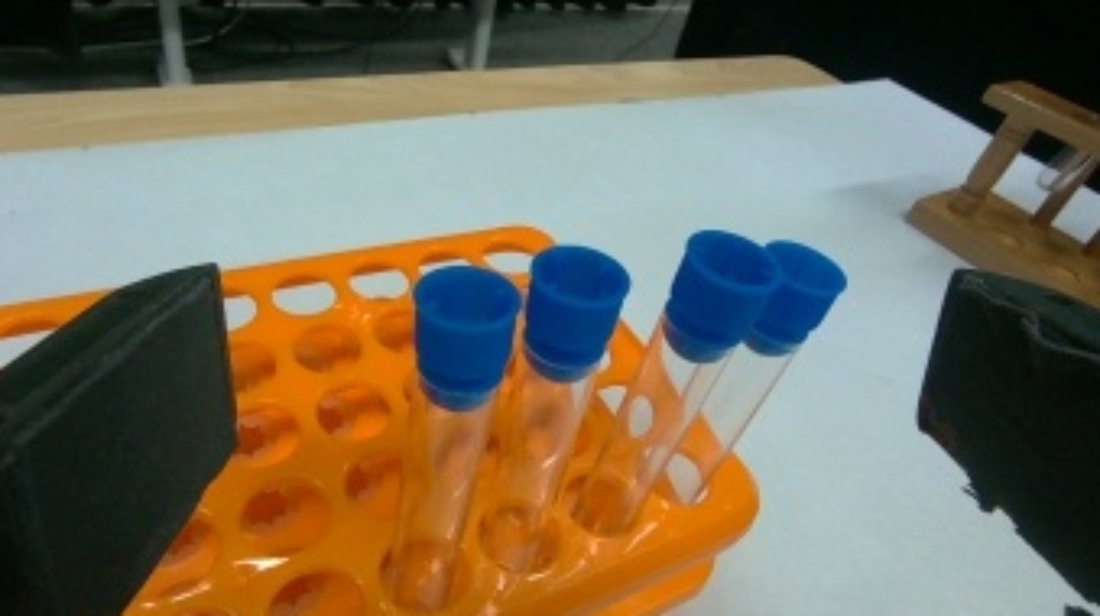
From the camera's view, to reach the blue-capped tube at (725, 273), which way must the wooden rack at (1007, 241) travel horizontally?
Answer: left
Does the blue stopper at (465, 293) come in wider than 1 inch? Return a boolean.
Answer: false
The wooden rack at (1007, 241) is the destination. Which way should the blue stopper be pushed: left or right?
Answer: right
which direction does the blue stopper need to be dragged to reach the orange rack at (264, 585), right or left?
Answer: left
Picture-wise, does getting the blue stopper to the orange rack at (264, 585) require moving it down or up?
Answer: down
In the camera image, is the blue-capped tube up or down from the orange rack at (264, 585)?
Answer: up
